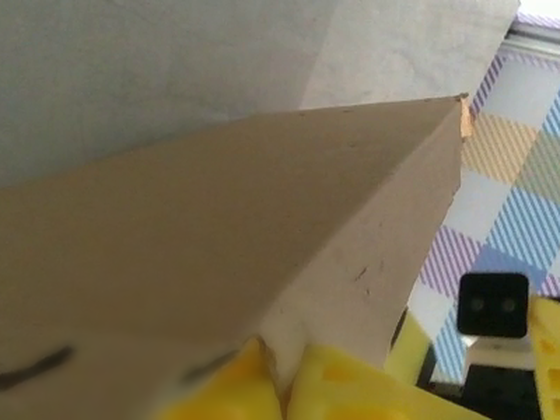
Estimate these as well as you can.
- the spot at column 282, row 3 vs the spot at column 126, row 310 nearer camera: the spot at column 126, row 310
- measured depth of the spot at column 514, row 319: 31.3 centimeters
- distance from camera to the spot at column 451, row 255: 76.9 centimeters
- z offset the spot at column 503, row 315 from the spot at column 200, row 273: 21.4 centimeters
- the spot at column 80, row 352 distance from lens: 7.9 centimeters
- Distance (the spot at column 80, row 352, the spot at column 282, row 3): 36.0 centimeters
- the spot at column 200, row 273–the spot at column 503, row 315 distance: 26.1 centimeters
